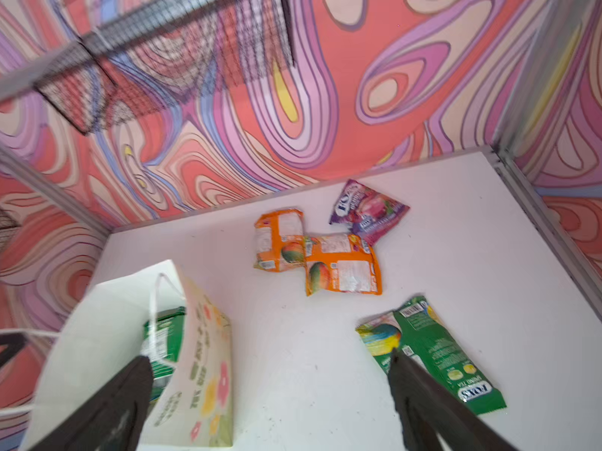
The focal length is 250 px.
Q1. Edge to edge, how wide is the orange pouch seen at (x=342, y=265)?
a) 5.7 inches
b) 2.6 inches
A1. a) 5.7 inches

Q2. If I'm looking through this camera, how far away is the green pouch seen at (x=410, y=329)?
a) 33.0 inches
b) 66.5 inches
c) 8.1 inches
d) 16.3 inches
A2. d) 16.3 inches

Q3. At what distance from the camera does the orange pouch seen at (x=342, y=265) appear?
a) 20.0 inches
b) 9.6 inches
A3. a) 20.0 inches

Q4. i need the depth for the bag seen at (x=189, y=418)
a) 5.8 inches
b) 12.5 inches
A4. b) 12.5 inches

